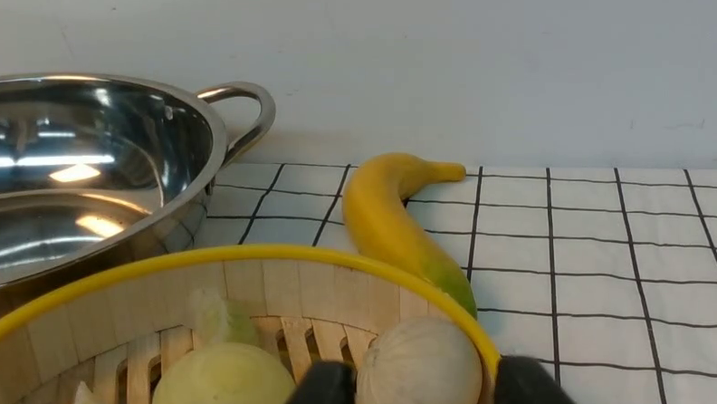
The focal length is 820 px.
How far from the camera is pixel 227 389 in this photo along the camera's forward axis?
12.00 inches

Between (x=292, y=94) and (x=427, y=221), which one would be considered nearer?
(x=427, y=221)

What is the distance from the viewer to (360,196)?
487 mm

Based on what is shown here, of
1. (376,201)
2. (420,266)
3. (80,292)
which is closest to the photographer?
(80,292)

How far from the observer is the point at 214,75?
0.591 meters

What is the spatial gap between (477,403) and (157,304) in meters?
0.158

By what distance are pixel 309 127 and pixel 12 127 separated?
201 mm

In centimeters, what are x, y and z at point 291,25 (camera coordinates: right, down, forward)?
(-4.6, -12.1, 56.6)

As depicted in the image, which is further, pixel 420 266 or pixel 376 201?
pixel 376 201

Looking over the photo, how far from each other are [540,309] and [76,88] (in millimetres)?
344

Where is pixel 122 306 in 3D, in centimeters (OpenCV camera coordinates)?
(-10.8, 4.8, 38.2)

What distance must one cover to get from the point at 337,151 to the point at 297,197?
6.3 cm

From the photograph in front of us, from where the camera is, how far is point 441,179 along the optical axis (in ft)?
1.860

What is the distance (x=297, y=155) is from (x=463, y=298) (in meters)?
0.237

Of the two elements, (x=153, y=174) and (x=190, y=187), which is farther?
(x=153, y=174)

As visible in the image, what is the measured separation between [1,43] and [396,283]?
1.267 feet

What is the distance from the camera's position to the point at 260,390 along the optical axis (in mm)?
309

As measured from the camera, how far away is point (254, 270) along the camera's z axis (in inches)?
15.37

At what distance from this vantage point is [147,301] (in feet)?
1.266

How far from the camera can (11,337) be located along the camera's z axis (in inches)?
13.66

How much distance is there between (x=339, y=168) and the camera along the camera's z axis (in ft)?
1.952

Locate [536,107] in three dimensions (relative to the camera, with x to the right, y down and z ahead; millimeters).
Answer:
(125, -66, 570)

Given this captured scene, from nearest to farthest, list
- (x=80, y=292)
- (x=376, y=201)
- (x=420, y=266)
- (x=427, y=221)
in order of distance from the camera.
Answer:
(x=80, y=292)
(x=420, y=266)
(x=376, y=201)
(x=427, y=221)
